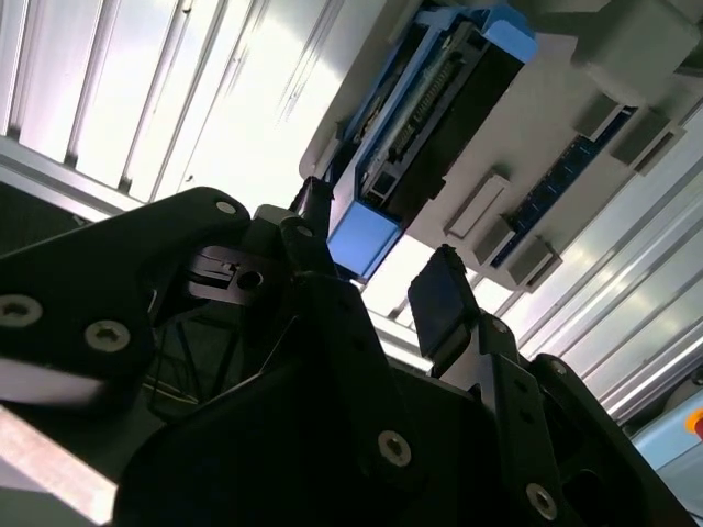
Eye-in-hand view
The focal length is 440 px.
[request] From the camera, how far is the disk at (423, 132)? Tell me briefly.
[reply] That's 15.0 centimeters.
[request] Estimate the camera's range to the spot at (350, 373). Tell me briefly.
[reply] I'd estimate 7.3 centimeters.
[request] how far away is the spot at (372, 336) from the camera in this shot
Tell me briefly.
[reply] Roughly 8.3 centimeters from the viewpoint.
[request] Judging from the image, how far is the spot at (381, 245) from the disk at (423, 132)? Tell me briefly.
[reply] I'd say 4.4 centimeters.
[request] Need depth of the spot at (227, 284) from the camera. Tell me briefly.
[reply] About 10.2 centimeters.
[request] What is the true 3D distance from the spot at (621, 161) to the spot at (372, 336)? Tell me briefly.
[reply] Around 28.7 centimeters.
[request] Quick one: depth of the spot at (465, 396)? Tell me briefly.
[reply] Approximately 9.2 centimeters.
